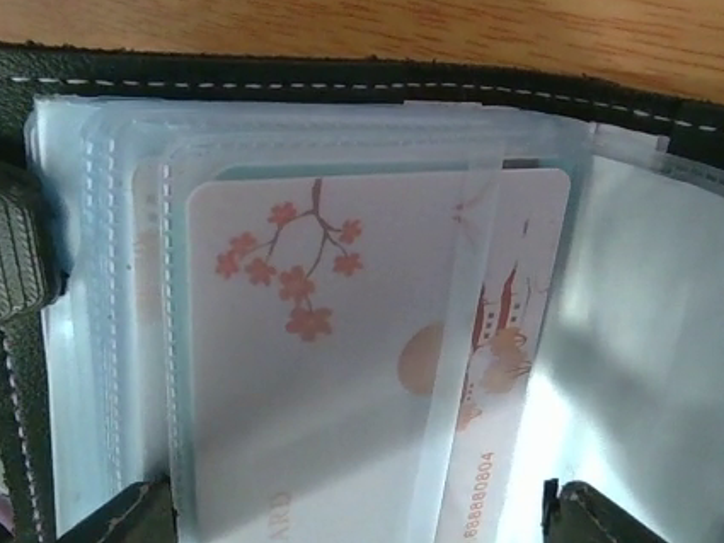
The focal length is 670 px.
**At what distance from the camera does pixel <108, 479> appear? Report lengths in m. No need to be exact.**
0.09 m

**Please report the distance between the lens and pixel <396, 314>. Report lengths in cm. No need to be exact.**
9 cm

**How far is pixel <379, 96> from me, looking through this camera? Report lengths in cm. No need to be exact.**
9 cm

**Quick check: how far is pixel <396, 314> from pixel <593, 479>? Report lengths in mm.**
48 mm

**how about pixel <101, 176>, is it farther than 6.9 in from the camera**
nope

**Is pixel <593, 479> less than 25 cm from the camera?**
yep

